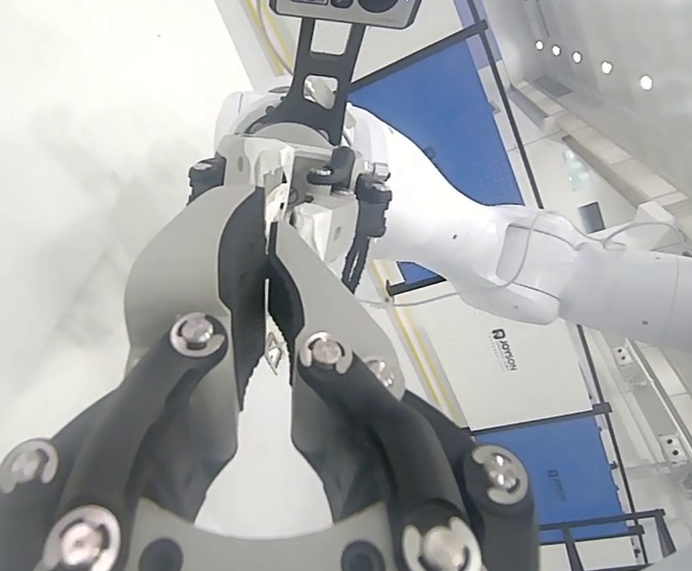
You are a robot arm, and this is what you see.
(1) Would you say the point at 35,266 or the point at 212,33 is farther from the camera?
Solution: The point at 212,33
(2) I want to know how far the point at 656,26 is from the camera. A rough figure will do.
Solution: 6.0 m
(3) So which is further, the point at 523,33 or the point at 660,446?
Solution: The point at 523,33
